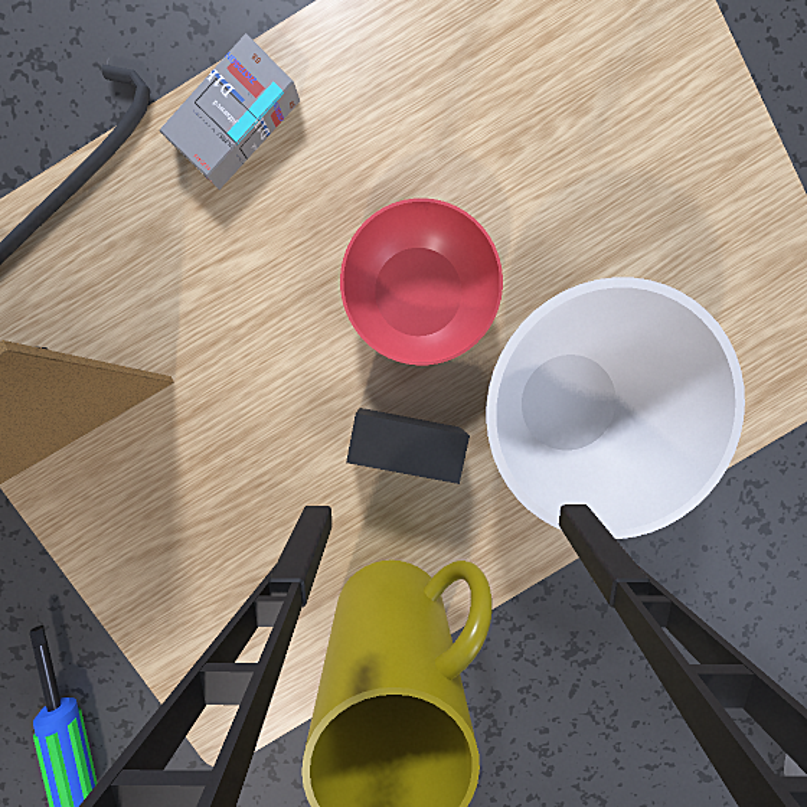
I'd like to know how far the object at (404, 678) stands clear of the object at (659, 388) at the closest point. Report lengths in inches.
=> 1.6
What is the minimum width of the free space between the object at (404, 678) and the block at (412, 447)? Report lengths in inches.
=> 1.7
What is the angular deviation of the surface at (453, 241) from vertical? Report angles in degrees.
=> 45
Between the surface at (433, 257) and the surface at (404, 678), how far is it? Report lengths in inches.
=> 8.4
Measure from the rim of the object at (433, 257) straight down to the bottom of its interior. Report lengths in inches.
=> 1.0
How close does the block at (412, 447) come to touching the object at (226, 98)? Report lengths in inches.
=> 5.9
